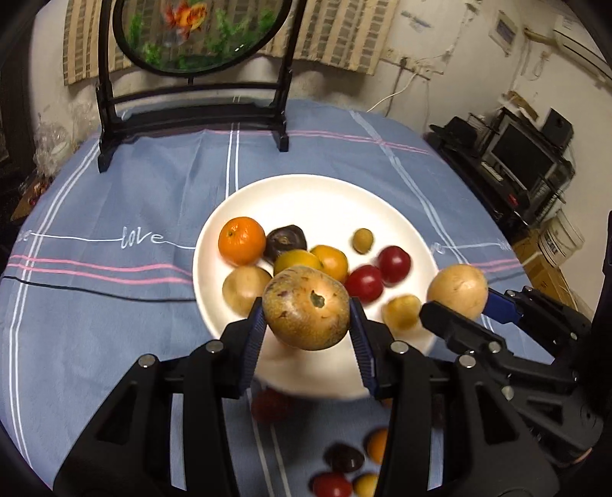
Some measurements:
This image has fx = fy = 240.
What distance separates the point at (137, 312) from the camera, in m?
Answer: 0.172m.
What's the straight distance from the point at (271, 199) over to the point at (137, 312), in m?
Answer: 0.194m.
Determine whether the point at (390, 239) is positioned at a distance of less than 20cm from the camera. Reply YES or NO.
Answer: NO.
